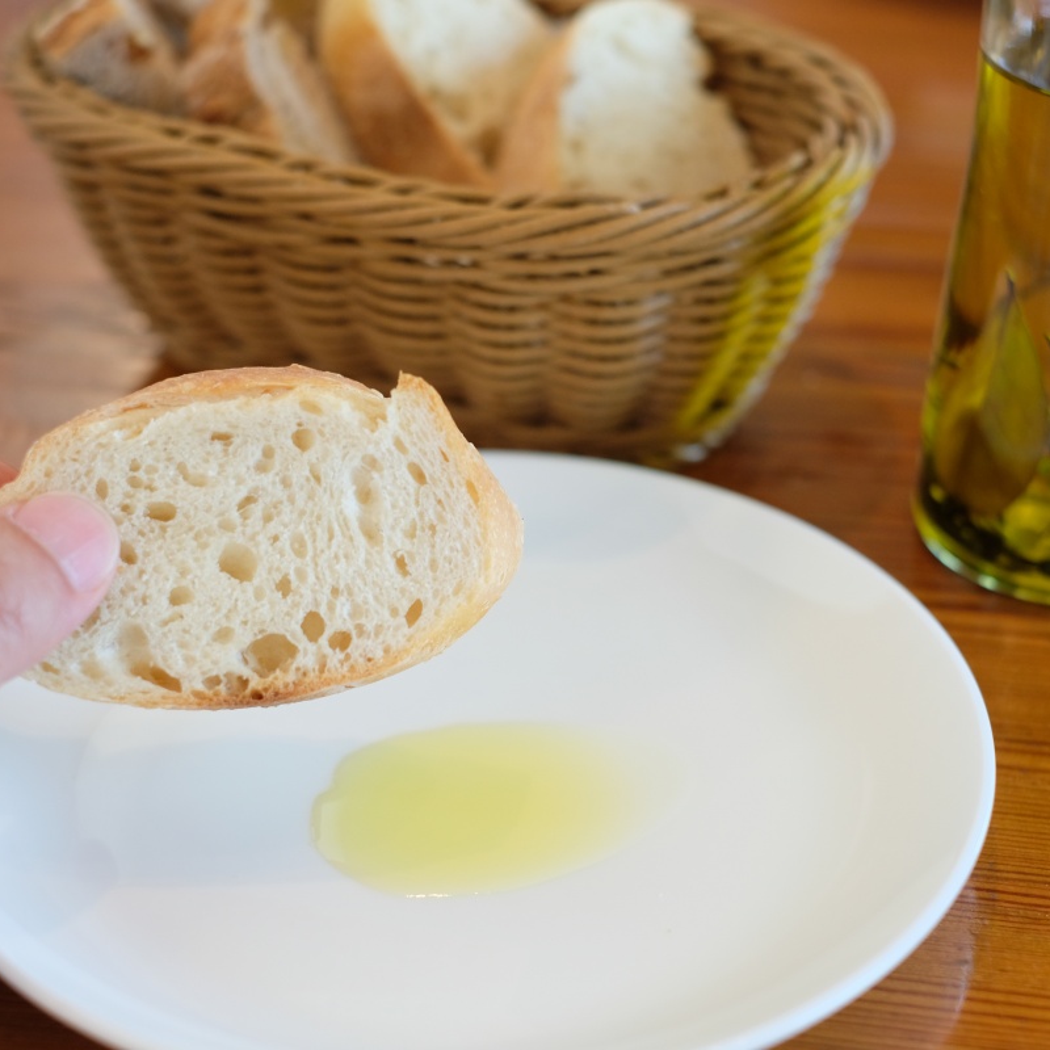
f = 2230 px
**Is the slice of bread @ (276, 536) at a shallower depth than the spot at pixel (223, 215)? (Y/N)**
Y

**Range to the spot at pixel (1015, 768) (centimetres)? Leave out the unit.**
42.5

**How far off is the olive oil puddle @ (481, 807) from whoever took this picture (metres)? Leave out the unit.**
0.406

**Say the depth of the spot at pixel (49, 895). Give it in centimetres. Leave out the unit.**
37.5

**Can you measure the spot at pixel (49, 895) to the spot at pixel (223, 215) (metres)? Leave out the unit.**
0.170

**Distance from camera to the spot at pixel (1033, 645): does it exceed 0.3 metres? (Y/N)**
Y

